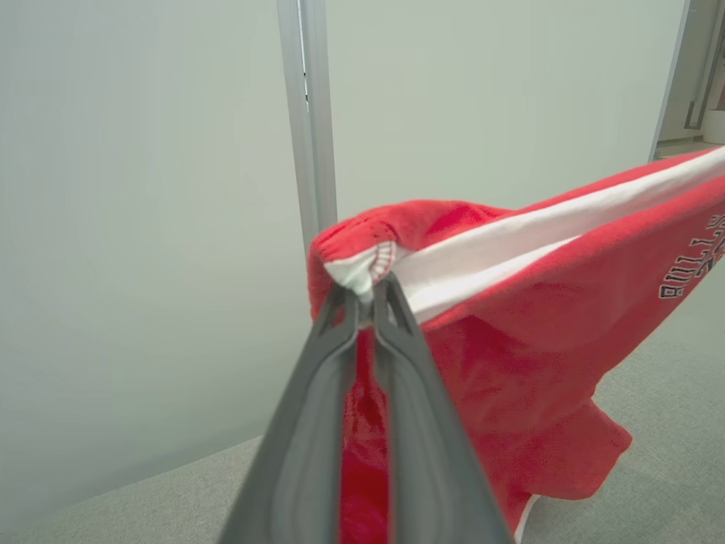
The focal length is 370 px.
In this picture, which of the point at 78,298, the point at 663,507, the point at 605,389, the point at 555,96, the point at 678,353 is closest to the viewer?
the point at 663,507

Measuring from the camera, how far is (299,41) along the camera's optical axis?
440 mm

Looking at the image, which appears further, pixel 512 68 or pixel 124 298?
pixel 512 68

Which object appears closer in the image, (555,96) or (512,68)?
(512,68)

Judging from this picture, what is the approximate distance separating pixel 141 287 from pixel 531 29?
2.341 ft

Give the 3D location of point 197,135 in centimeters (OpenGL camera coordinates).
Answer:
(-19.8, 16.4, -43.0)

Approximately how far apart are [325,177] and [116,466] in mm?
527

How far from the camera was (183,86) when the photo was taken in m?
0.408

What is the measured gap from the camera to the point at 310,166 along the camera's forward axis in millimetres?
497

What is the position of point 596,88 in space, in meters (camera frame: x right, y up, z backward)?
(0.461, 0.363, -0.711)

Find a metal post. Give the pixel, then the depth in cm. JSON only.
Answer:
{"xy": [309, 113], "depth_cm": 47.5}

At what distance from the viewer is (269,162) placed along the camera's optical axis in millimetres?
471

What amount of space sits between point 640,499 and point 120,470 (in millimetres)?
669

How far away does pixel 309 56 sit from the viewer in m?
0.451

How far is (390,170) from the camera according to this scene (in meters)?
0.556

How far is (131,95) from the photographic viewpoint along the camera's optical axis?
0.389 metres

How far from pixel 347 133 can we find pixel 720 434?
613 mm

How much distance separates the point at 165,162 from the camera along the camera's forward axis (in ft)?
1.383
